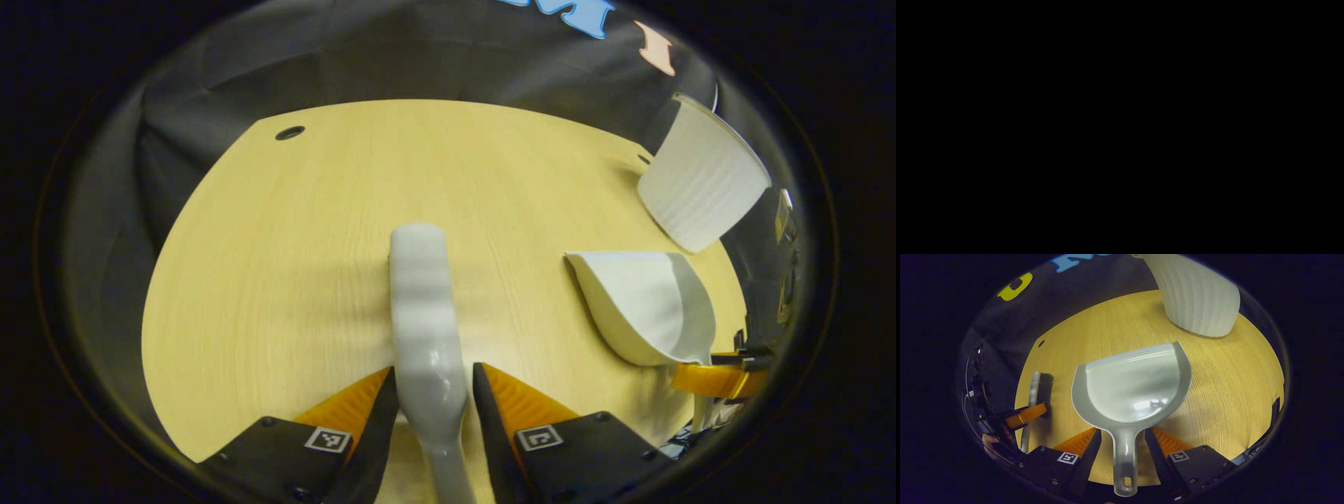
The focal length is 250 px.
Can you estimate how far the grey-backed small broom near x=421, y=301 is from pixel x=361, y=239?
(A) 7 centimeters (B) 12 centimeters

(B)

Determine whether pixel x=408, y=107 is positioned farther from the camera than the grey-backed small broom near x=421, y=301.
(A) No (B) Yes

(B)

Note to self: check how much farther pixel x=240, y=160 is from the camera than pixel x=548, y=276.
(A) 6 centimeters (B) 3 centimeters

(A)

Quick one: depth of pixel x=361, y=239?
(A) 22 centimeters (B) 12 centimeters

(A)

I want to know how far pixel x=548, y=276 is from pixel x=455, y=94.
(A) 81 centimeters (B) 32 centimeters (C) 51 centimeters

(C)

Tell me if pixel x=455, y=94 is nearer to the camera than 30 centimeters.
(A) Yes (B) No

(B)

Is pixel x=313, y=313 less than 40 centimeters from the camera?
(A) Yes (B) No

(A)

At what distance from the camera does pixel x=423, y=182 appear?
(A) 44 centimeters (B) 28 centimeters

(B)

